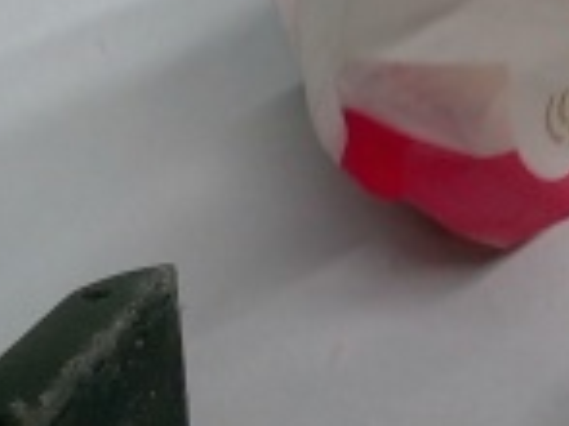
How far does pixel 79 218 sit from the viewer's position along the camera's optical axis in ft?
0.55

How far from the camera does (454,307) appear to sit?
15.3cm

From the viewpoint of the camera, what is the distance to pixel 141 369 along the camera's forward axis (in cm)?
9.0

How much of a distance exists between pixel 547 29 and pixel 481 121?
0.048 ft

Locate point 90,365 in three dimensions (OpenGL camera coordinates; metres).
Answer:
(-0.017, -0.014, -0.080)

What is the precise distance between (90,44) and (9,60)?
0.65 inches

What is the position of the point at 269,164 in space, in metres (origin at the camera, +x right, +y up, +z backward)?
(-0.002, 0.010, -0.173)

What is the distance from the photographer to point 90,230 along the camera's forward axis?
16.5cm

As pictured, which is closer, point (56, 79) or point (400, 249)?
point (400, 249)

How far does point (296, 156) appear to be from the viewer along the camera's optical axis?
6.85 inches

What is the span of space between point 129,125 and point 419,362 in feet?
0.25

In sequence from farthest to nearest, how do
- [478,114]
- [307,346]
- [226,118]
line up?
[226,118]
[307,346]
[478,114]

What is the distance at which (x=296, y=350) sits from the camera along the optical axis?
149 mm

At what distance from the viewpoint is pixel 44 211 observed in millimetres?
167

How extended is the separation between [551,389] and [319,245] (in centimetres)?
5.1

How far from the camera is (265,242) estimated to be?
0.533ft

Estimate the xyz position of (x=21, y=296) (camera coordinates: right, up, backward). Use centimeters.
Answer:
(-4.5, -1.5, -15.7)

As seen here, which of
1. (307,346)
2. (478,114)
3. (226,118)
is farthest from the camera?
(226,118)

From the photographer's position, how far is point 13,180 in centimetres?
17.2

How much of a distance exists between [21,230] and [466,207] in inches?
3.38

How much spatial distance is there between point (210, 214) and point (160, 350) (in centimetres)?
7.2
